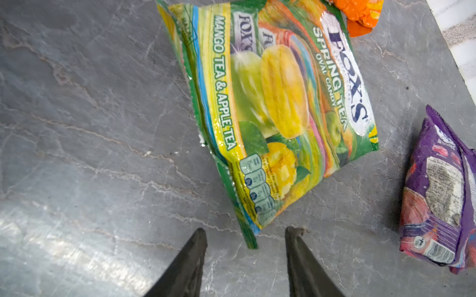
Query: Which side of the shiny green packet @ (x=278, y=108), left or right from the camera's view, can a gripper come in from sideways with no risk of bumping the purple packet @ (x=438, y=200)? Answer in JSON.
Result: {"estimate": "left"}
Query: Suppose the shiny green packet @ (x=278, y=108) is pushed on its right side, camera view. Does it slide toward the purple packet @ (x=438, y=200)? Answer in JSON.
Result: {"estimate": "no"}
